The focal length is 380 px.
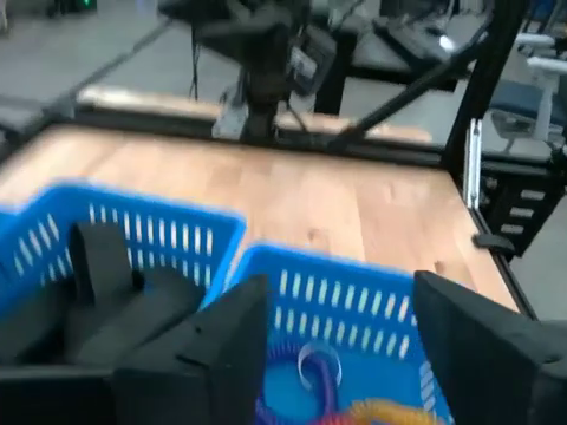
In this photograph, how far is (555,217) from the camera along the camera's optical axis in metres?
2.035

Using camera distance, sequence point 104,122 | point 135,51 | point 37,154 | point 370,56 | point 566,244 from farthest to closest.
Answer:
point 135,51 > point 566,244 > point 370,56 > point 104,122 > point 37,154

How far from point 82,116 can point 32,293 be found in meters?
0.581

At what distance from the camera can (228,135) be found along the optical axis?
2.241ft

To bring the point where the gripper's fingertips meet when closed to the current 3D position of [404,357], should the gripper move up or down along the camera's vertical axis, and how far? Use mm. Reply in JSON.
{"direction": "down", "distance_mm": 59}

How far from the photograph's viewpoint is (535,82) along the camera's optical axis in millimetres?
1831

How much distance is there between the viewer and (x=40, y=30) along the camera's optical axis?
3.708 m

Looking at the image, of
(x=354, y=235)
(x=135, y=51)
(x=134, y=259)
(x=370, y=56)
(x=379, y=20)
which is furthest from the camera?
(x=135, y=51)

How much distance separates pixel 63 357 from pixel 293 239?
1.152ft

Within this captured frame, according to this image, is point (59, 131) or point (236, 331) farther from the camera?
point (59, 131)

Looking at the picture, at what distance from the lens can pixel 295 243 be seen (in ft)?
1.653

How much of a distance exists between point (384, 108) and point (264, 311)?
23.82 inches

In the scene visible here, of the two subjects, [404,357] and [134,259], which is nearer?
[404,357]

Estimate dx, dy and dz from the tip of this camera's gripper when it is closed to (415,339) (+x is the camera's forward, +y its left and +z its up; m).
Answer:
(0.087, -0.052, -0.047)

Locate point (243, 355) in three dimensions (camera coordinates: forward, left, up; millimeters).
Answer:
(77, 8, -29)

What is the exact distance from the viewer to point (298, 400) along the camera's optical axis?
8.05 inches

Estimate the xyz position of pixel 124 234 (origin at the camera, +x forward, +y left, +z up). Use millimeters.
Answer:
(225, 91, -13)

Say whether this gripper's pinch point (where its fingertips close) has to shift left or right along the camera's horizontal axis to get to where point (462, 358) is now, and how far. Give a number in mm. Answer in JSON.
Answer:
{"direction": "right", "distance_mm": 20}

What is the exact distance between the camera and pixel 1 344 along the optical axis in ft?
0.573

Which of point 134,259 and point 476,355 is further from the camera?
point 134,259

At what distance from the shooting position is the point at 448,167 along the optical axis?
68.4cm

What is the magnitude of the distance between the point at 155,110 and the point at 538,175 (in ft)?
2.402

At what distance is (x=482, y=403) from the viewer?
0.070 metres

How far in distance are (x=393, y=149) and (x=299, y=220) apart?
286mm

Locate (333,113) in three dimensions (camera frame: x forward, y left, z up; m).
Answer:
(1.072, -0.143, 0.277)

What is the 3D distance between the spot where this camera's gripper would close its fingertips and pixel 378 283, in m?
0.085

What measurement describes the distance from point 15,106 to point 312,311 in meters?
2.956
